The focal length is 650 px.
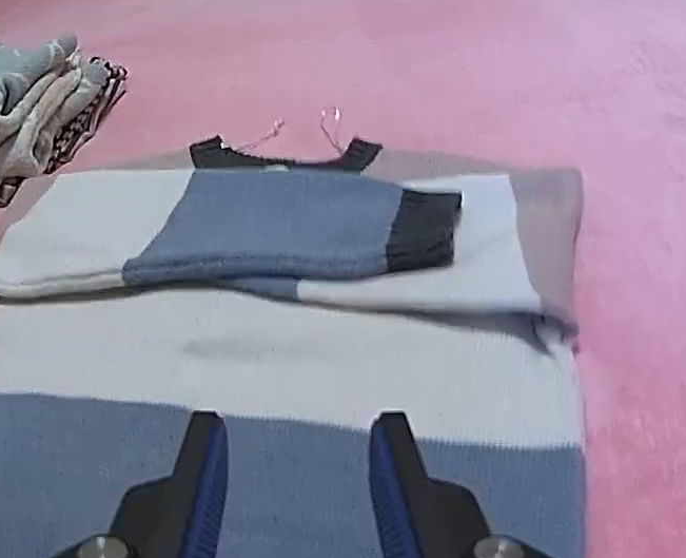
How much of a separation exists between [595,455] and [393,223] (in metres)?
0.21

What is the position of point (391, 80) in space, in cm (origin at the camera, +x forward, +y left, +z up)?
(67.9, -5.5, 21.5)

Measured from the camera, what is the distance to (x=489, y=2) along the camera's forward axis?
2.893 feet

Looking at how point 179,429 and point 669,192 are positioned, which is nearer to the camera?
point 179,429

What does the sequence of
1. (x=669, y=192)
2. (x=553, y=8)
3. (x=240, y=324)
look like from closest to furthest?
1. (x=240, y=324)
2. (x=669, y=192)
3. (x=553, y=8)

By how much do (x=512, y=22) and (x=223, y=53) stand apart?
0.40 meters

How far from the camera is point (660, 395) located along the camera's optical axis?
0.33 m

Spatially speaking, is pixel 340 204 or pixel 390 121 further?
pixel 390 121

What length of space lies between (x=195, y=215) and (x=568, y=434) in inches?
12.22

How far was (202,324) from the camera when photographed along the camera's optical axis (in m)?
0.40

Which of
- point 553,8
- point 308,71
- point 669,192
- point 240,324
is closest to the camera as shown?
point 240,324

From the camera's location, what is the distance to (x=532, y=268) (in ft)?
1.28

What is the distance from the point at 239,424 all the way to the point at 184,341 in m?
0.08

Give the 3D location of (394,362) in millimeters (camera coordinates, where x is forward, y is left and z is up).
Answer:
(362, -29, -47)

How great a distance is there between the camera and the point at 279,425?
1.091ft

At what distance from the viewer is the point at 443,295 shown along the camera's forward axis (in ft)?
1.28

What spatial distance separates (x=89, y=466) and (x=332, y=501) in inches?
5.28

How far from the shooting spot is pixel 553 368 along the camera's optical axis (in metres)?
0.35

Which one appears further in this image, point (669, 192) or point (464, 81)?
point (464, 81)

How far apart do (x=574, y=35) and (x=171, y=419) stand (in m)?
0.68

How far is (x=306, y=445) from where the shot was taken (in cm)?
32.1

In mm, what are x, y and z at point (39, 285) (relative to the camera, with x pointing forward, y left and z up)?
(439, 223, -6)

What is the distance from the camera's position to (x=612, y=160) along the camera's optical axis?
0.50 m
